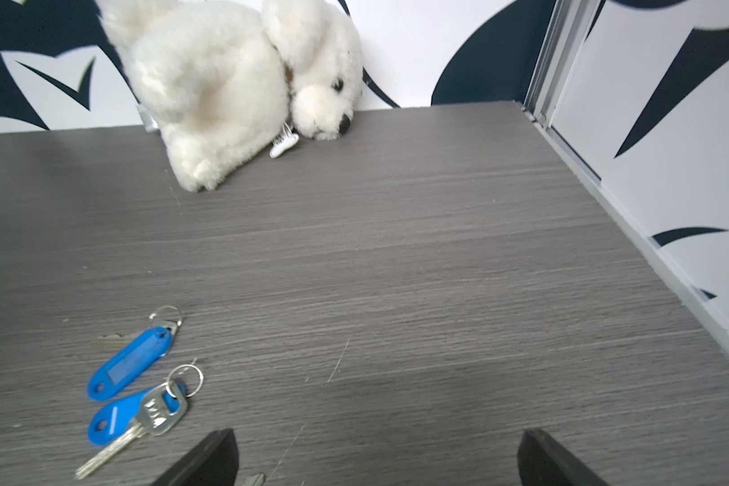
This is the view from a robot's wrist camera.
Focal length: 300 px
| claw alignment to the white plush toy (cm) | left: 14 and up: 12 |
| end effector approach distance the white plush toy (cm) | 24 |
